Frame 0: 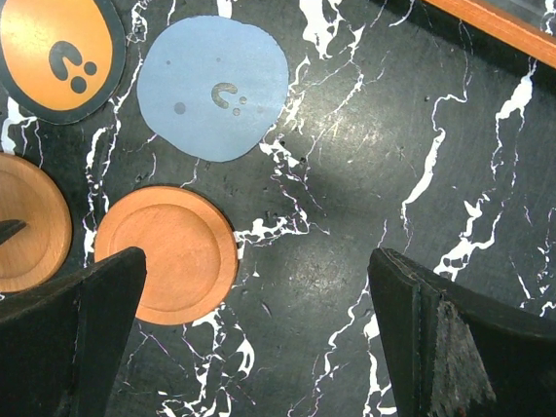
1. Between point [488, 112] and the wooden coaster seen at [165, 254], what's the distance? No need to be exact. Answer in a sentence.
That's roughly 21 cm.
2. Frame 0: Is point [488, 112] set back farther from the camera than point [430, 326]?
Yes
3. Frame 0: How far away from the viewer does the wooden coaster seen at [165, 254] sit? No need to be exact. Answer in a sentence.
I'd estimate 24 cm.
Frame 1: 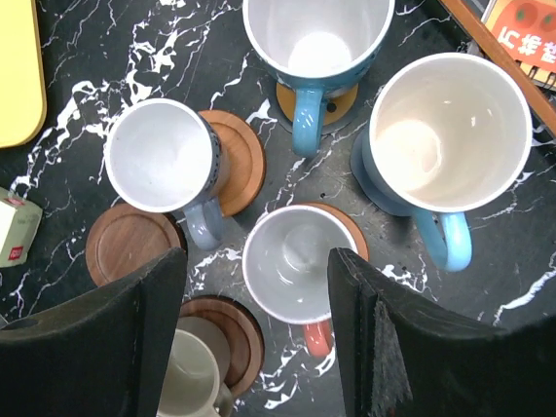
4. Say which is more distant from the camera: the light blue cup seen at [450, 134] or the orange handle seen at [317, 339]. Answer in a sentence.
It would be the light blue cup.
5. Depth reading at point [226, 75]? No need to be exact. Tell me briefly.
32 cm or so.
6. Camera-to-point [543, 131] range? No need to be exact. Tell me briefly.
Estimated at 29 cm.
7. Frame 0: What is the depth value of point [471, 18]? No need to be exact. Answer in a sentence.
That's 19 cm.
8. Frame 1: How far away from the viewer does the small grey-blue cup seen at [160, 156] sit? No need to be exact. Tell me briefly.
Approximately 26 cm.
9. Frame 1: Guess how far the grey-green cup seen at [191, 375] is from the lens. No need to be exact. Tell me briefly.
Looks like 31 cm.
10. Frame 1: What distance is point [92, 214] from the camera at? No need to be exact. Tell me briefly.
Close to 34 cm.
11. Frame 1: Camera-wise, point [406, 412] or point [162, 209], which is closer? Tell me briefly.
point [406, 412]
